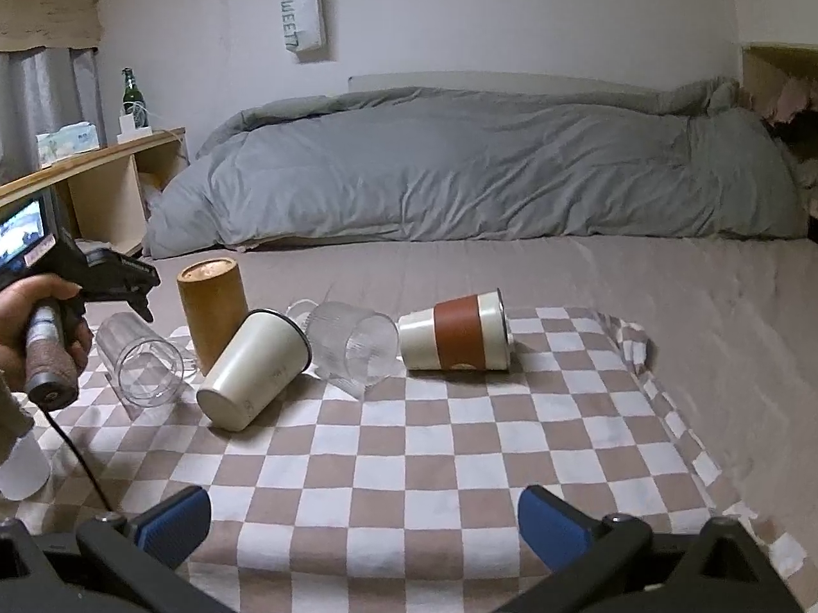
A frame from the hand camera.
From which side of the photo should a sideways-moving cover start so that the tan wooden cup near <214, 305> stays visible longer than the cream-and-brown cup near <455, 334>, left or right?
right
If the cream-and-brown cup near <455, 334> is dragged toward the tan wooden cup near <214, 305>, which side of the cream-and-brown cup near <455, 334> trails, right or left?
right
